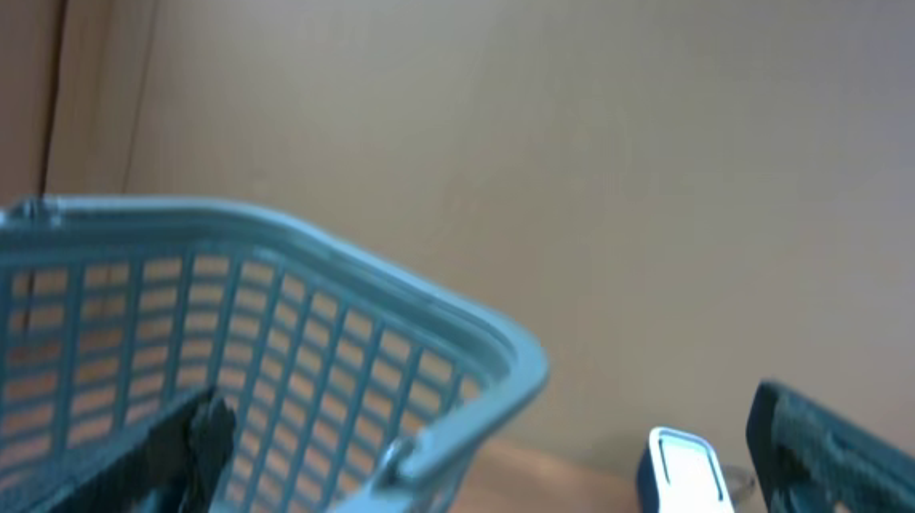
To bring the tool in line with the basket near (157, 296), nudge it left.
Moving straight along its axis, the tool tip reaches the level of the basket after 24.0 cm.
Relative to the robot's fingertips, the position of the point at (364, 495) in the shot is lower.
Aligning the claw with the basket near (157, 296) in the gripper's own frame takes 24.0 cm left and 13.7 cm down.
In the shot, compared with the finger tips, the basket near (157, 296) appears higher.
